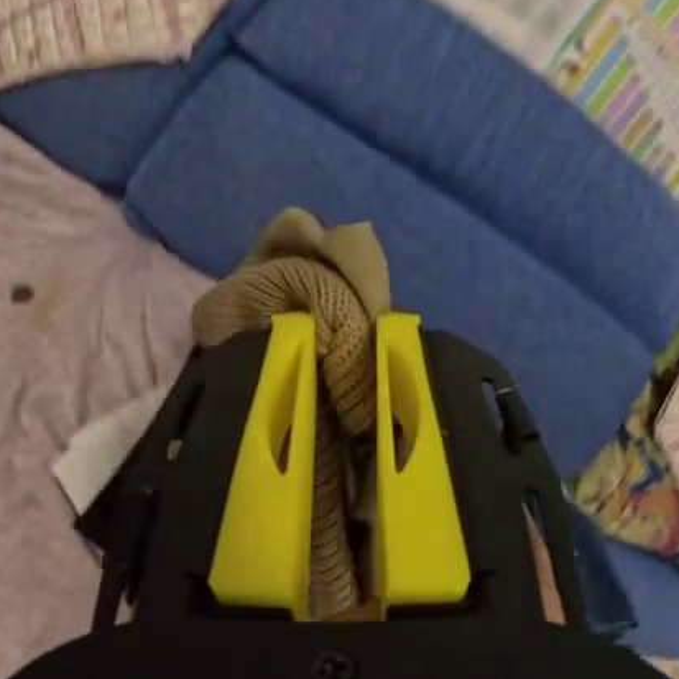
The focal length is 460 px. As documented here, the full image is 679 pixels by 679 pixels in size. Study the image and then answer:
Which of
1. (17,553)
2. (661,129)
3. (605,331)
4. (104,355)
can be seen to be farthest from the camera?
(661,129)

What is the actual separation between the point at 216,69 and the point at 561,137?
1.01 metres

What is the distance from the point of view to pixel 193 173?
3.642 ft

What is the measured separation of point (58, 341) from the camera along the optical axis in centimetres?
80.6

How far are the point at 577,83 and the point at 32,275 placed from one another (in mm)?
2014

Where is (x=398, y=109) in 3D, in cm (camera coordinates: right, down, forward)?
(15.3, -61.3, 114.0)

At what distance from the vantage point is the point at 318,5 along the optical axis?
42.86 inches

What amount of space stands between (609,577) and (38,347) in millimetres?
1276

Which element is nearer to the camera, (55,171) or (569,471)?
(55,171)

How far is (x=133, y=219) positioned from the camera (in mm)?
1200

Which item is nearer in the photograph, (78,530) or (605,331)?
(78,530)

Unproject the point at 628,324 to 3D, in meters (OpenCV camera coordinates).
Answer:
(0.961, -0.043, 1.360)

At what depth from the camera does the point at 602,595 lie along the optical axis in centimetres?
82.5

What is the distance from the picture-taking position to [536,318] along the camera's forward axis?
1.26 metres

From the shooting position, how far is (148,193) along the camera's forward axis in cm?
114.9

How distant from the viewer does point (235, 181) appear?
1.11 meters

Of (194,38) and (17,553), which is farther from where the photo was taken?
(194,38)

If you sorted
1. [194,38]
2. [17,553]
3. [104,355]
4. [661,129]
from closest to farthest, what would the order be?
[17,553] < [104,355] < [194,38] < [661,129]

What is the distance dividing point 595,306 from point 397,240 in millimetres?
697

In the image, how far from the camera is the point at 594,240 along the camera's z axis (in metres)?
1.25

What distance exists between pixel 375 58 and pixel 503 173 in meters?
0.47

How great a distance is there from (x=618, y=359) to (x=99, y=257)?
155.0 centimetres

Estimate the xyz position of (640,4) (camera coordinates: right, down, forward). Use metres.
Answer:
(1.244, -1.401, 1.369)
